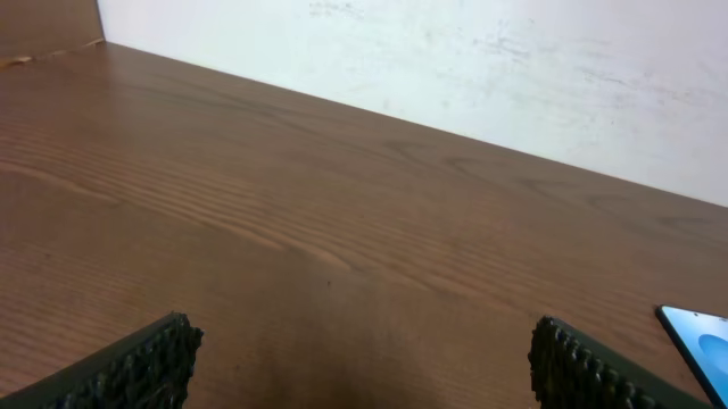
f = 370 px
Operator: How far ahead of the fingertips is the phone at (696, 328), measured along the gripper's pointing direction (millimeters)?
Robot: 183 mm
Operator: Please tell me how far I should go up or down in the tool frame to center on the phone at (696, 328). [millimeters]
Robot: Down by 179 mm
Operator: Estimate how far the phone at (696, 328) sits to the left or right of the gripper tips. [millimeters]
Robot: Right by 304 mm
